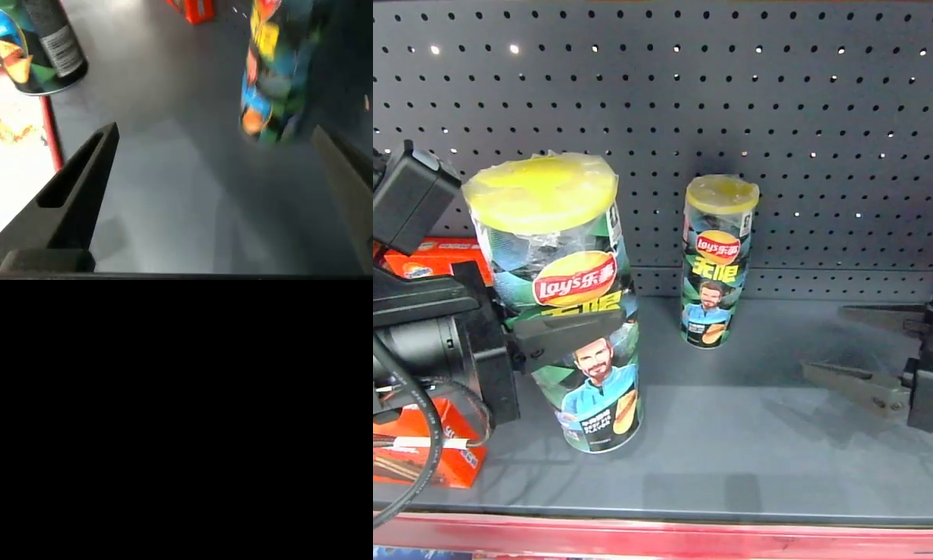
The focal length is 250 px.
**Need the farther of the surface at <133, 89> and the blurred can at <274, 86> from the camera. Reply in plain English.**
The more distant is the surface at <133, 89>.

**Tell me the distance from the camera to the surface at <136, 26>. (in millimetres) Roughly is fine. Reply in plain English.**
468 mm from the camera.

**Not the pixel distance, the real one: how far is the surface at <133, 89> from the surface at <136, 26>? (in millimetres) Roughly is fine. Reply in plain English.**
170 mm or so.

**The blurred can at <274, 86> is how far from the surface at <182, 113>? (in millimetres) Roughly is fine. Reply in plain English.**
It comes to 137 mm.

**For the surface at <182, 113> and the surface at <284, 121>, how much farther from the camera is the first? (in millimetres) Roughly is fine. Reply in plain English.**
Around 76 mm deeper.

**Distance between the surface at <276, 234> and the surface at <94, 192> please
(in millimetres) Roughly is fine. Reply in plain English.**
roughly 188 mm

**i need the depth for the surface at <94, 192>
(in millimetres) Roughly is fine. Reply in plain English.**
Looks like 97 mm.

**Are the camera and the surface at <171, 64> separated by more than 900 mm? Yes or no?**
no

